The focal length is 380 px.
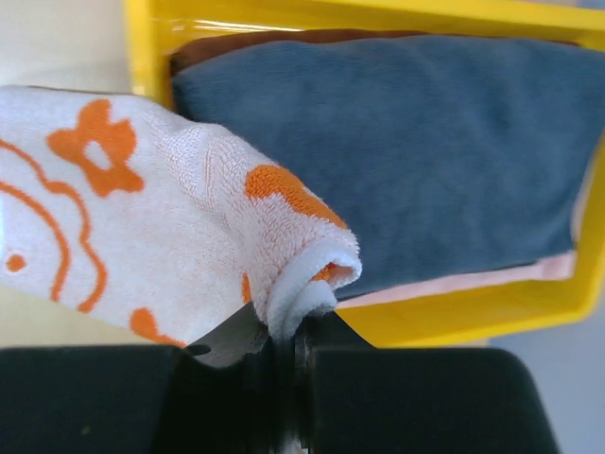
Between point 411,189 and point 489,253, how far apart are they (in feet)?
0.31

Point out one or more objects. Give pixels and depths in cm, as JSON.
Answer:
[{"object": "tray", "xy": [454, 313], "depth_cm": 32.3}]

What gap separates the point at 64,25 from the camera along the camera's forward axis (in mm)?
213

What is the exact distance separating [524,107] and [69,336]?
1.205 ft

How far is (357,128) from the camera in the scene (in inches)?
9.20

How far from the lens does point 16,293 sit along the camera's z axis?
25.2 cm

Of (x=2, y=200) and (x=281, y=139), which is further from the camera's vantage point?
(x=281, y=139)

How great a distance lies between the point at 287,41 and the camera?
0.21 meters

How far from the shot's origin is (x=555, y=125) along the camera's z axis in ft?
0.89

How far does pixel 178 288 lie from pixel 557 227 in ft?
0.98

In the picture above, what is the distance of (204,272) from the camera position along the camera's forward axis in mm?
164

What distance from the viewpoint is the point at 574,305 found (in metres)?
0.34

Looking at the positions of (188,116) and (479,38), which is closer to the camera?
(188,116)

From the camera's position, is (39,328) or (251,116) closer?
(251,116)

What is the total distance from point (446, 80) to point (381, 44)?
5.1 centimetres

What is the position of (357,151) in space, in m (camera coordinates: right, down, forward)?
(0.034, -0.050, 0.239)

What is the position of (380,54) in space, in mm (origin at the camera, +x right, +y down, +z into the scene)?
(46, -105, 222)

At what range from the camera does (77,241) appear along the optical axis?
176 mm
